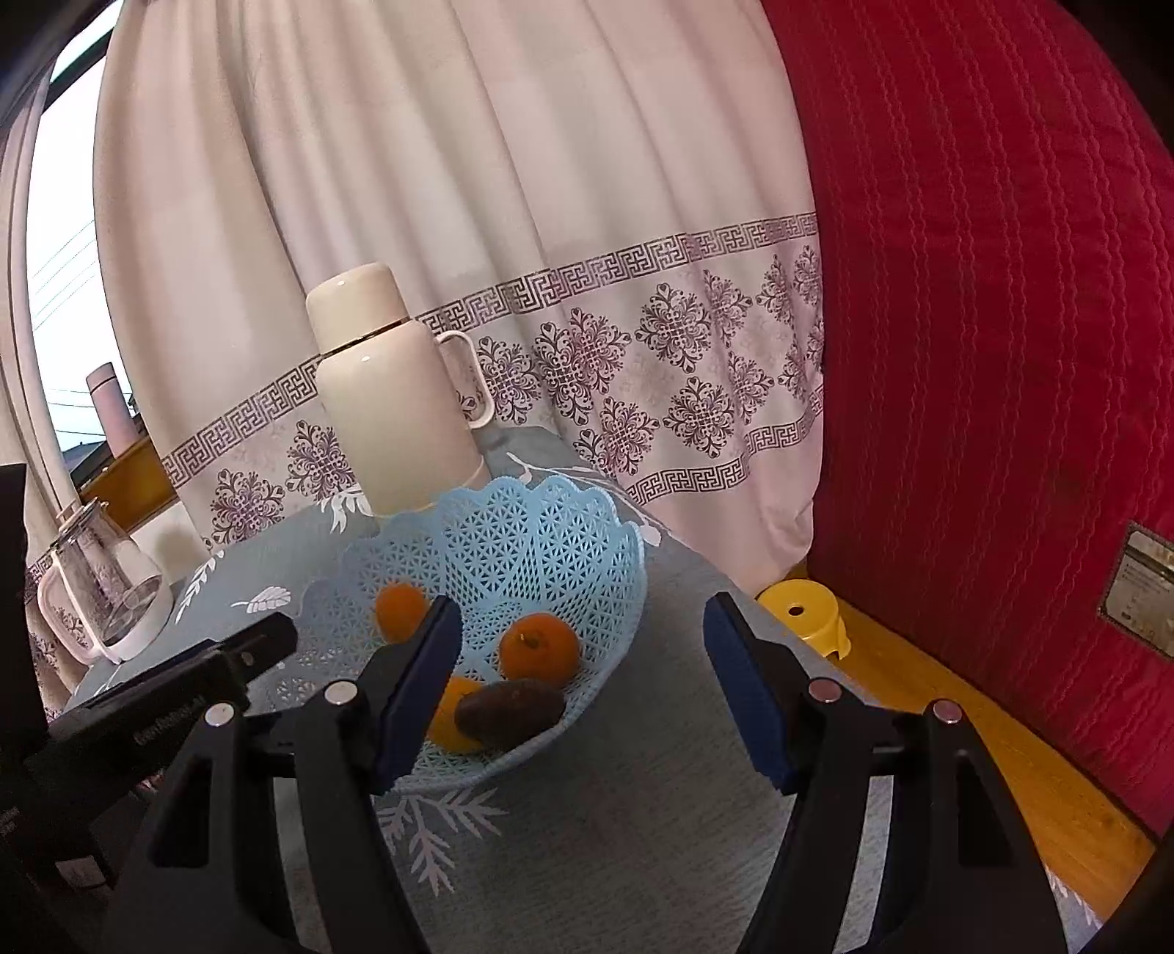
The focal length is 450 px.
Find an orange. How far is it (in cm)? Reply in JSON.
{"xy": [540, 647], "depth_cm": 19.5}
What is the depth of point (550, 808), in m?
0.149
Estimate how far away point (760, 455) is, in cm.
85.7
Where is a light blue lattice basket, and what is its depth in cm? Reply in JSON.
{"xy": [511, 548], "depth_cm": 29.3}
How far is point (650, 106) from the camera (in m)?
0.544
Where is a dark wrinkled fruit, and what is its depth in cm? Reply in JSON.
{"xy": [507, 713], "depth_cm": 15.9}
